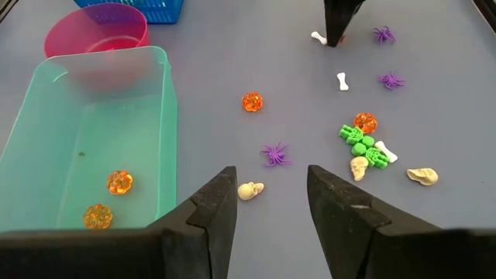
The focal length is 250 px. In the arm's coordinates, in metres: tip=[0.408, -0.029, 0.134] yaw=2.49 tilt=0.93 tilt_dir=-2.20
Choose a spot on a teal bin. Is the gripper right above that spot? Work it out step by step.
Teal bin: at (167, 92)
Where the gripper would land: (263, 242)
Offset right in the image ~ -0.092 m
Offset up in the image ~ 0.131 m
Image right, in the arm's axes = (cos(yaw), sin(yaw)) = (cos(2.49), sin(2.49)) = (-0.795, 0.606)
Image up, in the arm's axes = (-sin(yaw), cos(yaw)) = (-0.606, -0.795)
Move = offset right * image right + offset up * image up = -0.092 * (-0.795, 0.606) + 0.131 * (-0.606, -0.795) = (-0.006, -0.160) m
New position = tip + move = (0.408, -0.029) + (-0.006, -0.160) = (0.402, -0.189) m
Distance to move = sqrt((-0.006)**2 + (-0.160)**2) = 0.160 m
Lined up (within 0.02 m)? 0.160 >= 0.02, so no
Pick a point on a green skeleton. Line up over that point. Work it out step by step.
Green skeleton: at (363, 145)
Where the gripper would land: (263, 242)
Offset right in the image ~ 0.102 m
Offset up in the image ~ 0.088 m
Image right, in the arm's axes = (cos(yaw), sin(yaw)) = (cos(2.49), sin(2.49)) = (-0.795, 0.606)
Image up, in the arm's axes = (-sin(yaw), cos(yaw)) = (-0.606, -0.795)
Move = offset right * image right + offset up * image up = 0.102 * (-0.795, 0.606) + 0.088 * (-0.606, -0.795) = (-0.134, -0.008) m
New position = tip + move = (0.408, -0.029) + (-0.134, -0.008) = (0.274, -0.037) m
Distance to move = sqrt((-0.134)**2 + (-0.008)**2) = 0.134 m
Already lined up (within 0.02 m)? 0.134 >= 0.02, so no
